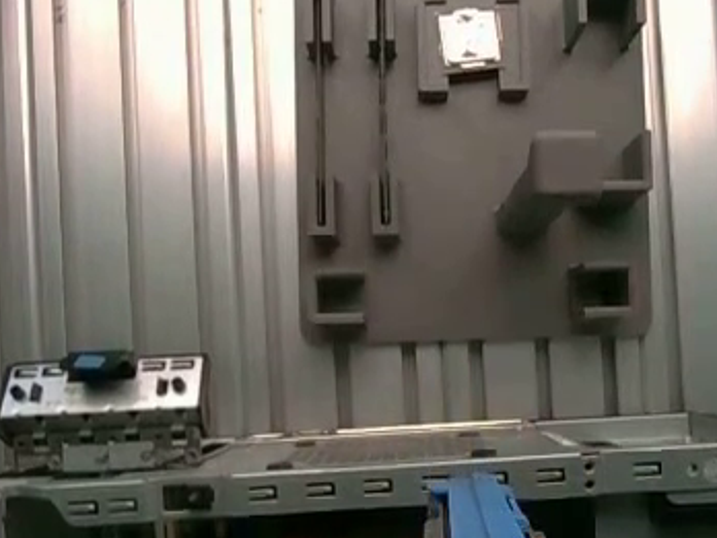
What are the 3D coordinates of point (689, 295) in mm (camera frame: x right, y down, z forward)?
(199, 16, 475)

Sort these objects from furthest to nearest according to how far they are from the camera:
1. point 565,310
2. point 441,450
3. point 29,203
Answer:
point 29,203 → point 565,310 → point 441,450

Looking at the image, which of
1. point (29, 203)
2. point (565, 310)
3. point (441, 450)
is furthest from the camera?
point (29, 203)

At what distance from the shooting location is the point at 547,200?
0.36 meters

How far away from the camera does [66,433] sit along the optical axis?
0.36 meters

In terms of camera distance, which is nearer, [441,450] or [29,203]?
[441,450]

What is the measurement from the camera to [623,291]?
0.44 m

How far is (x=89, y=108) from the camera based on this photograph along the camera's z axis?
51.5 centimetres

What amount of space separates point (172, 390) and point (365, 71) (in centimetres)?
23.4

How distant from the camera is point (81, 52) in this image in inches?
20.46

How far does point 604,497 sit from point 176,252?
0.30m

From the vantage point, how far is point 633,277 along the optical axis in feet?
1.43

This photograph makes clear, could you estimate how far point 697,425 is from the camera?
17.19 inches

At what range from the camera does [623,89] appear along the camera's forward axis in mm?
487

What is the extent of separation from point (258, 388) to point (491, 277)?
0.500 ft

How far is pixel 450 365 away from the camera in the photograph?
0.48m

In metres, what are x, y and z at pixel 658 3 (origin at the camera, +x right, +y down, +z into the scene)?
(0.184, -0.162, 0.499)

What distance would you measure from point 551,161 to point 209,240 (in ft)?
0.76

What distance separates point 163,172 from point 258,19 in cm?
10.9

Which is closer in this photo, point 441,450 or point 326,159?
point 441,450

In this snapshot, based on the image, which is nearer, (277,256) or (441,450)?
(441,450)

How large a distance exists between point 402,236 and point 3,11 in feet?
0.91

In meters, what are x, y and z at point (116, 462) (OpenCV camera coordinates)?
(-0.106, 0.085, 0.361)
